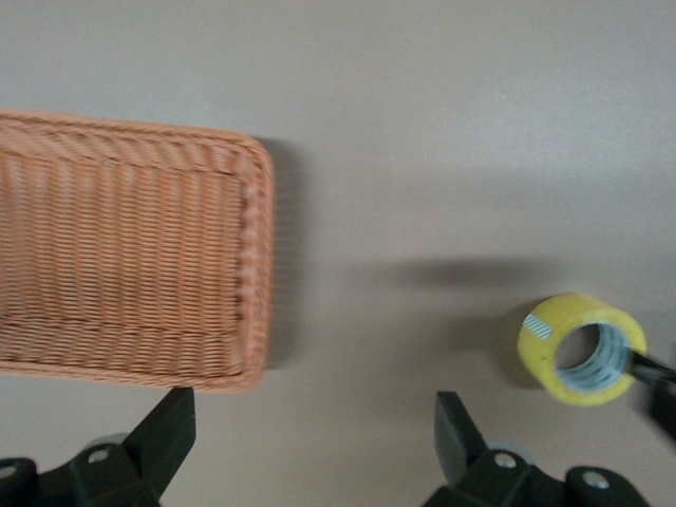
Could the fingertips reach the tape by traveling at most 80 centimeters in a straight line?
yes
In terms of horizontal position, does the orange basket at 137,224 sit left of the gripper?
yes
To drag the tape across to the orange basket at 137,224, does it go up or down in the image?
up
